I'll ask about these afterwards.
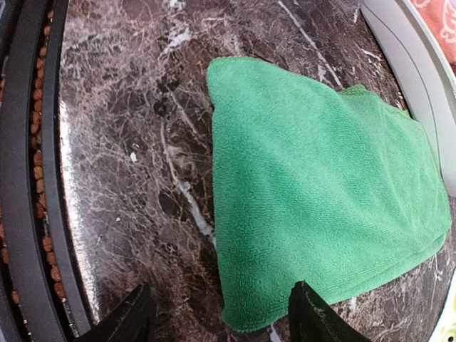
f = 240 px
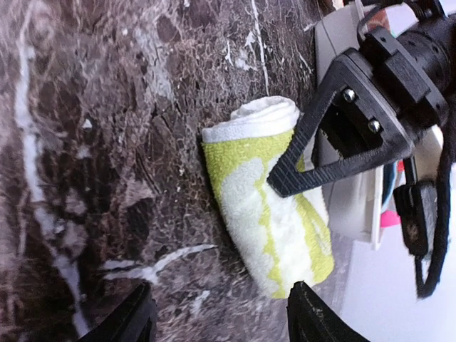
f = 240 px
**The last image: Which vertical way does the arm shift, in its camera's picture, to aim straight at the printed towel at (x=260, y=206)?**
up

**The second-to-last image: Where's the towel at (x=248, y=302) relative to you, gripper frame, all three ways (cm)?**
right: 1.3, down: 2.1, forward: 1.0

